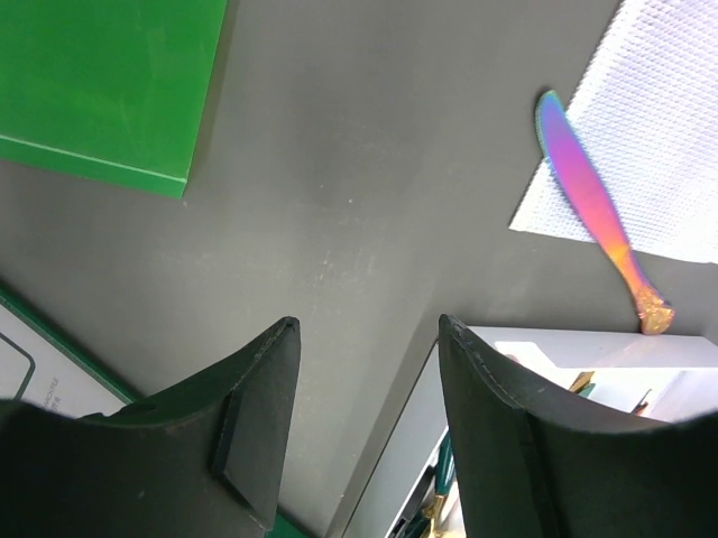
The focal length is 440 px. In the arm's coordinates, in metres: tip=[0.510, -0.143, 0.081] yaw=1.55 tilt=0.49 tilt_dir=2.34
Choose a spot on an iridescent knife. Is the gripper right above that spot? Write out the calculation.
Iridescent knife: at (574, 173)
Going straight down, the gripper lands at: (324, 252)
Error right in the picture: about 0.126 m
Error up in the picture: about 0.024 m
Picture right, in the arm's axes = (cos(yaw), sin(yaw)) = (cos(1.55), sin(1.55)) = (0.021, 1.000)
Picture up, in the arm's axes = (-sin(yaw), cos(yaw)) = (-1.000, 0.021)
Move = error right * picture right + error up * picture up = 0.126 * (0.021, 1.000) + 0.024 * (-1.000, 0.021) = (-0.021, 0.127) m
New position = tip + move = (0.510, -0.143) + (-0.021, 0.127) = (0.489, -0.016) m
Distance to move = sqrt((-0.021)^2 + 0.127^2) = 0.129 m
Lined up (within 0.02 m)? 0.129 >= 0.02, so no
